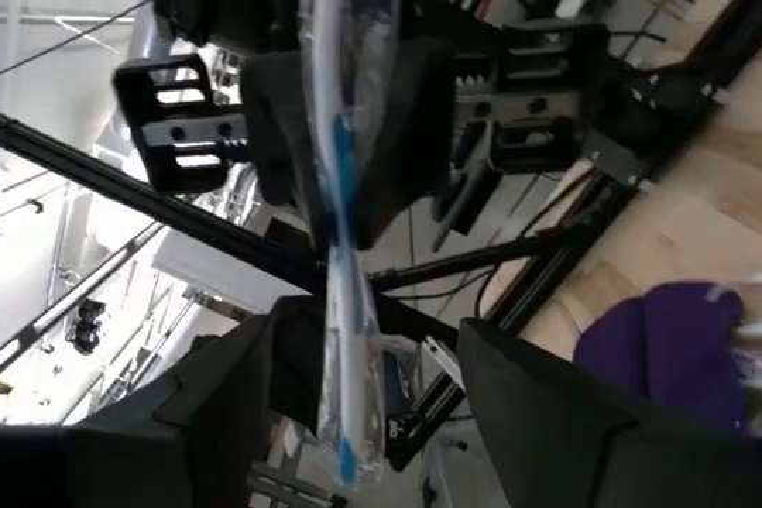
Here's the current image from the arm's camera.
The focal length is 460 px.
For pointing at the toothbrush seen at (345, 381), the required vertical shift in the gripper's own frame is down.
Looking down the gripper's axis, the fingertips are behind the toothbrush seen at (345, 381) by 14 mm.
